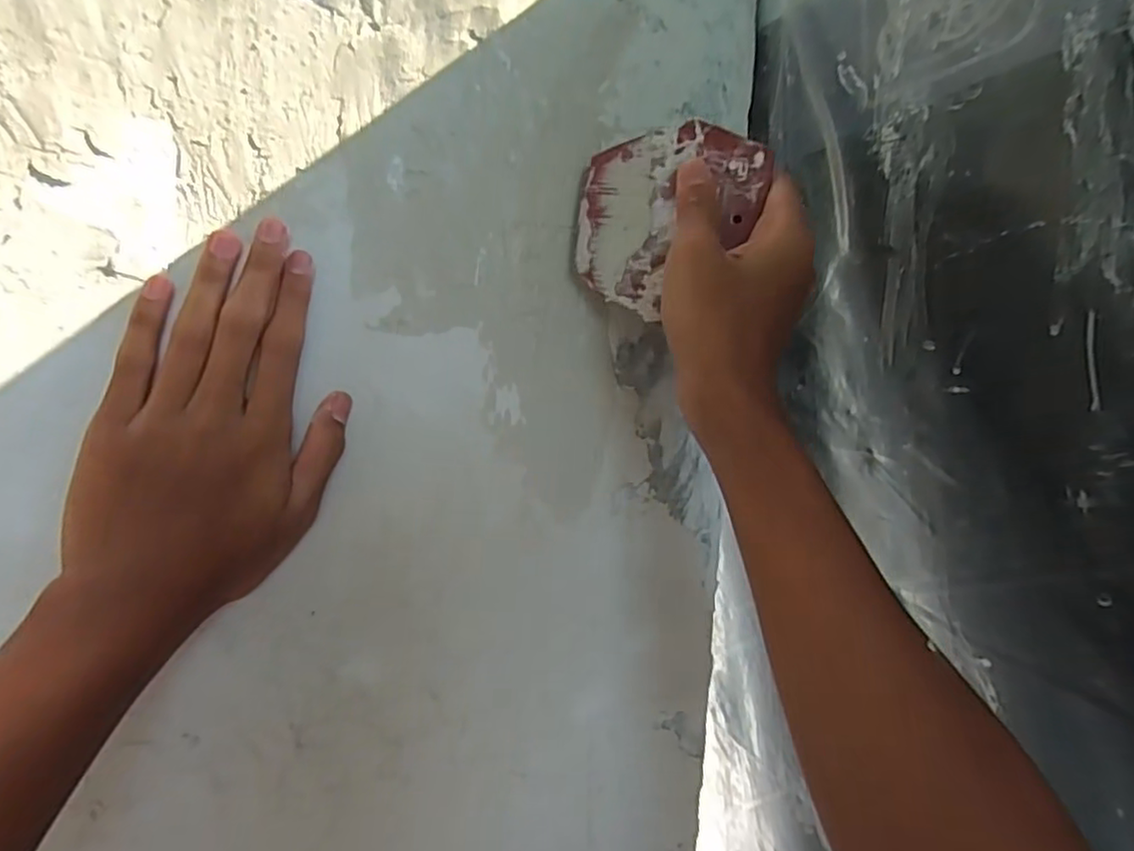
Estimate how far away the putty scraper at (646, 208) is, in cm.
33.6
